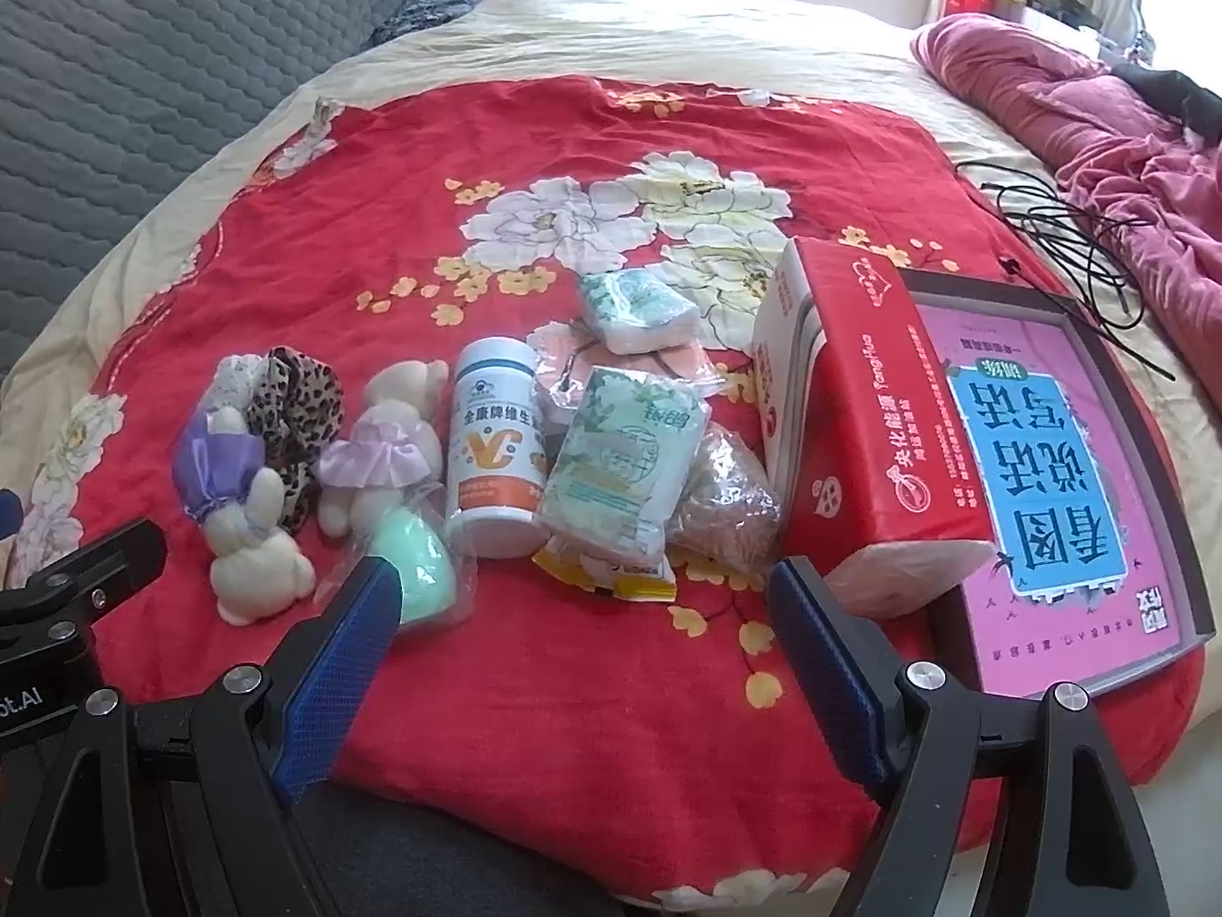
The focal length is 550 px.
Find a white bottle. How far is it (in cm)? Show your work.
Pixel: (498, 452)
Edges: (447, 448), (544, 448)
Apparent size = 544 - 447 = 97 px
Real size ≈ 4.6 cm
Depth = focal length * real size / apparent size = 550 * 4.6 / 97 = 26.1 cm
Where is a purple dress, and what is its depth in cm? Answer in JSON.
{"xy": [222, 466], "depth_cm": 21.1}
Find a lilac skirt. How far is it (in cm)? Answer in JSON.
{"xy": [387, 448], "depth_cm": 25.3}
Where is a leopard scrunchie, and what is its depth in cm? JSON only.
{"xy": [297, 403], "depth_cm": 24.7}
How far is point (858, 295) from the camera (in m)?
0.24
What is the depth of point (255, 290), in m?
0.40
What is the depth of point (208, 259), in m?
0.45
